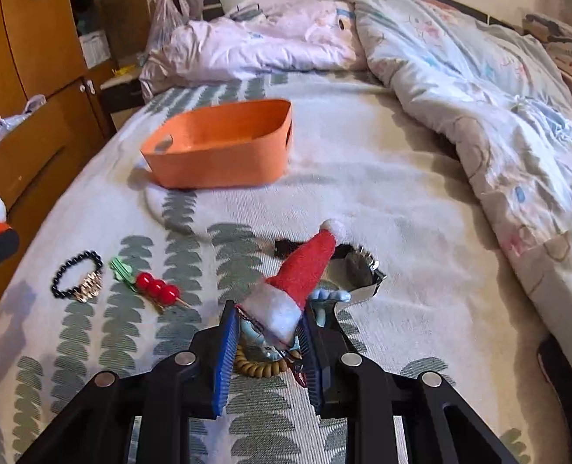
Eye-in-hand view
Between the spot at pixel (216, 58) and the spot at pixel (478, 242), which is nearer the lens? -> The spot at pixel (478, 242)
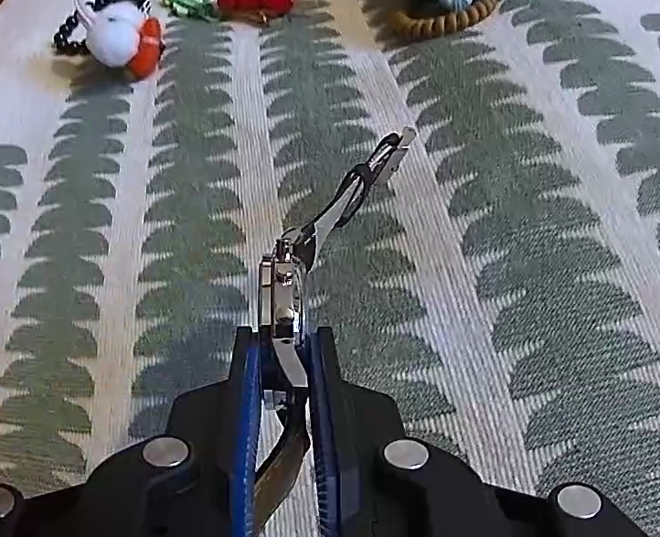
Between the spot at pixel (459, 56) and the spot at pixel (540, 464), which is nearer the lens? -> The spot at pixel (540, 464)
